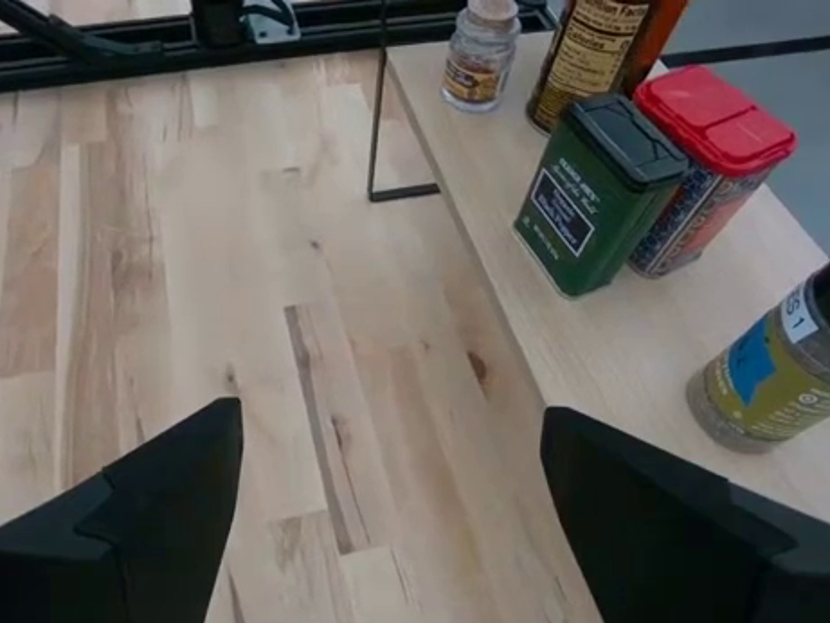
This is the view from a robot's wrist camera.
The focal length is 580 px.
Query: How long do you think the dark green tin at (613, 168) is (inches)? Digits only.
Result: 3.3
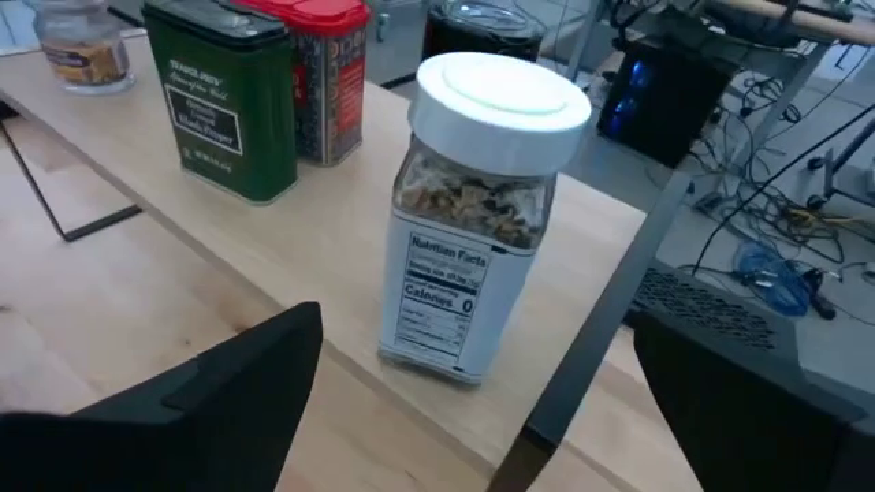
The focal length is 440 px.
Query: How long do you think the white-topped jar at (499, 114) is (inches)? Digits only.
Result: 4.2
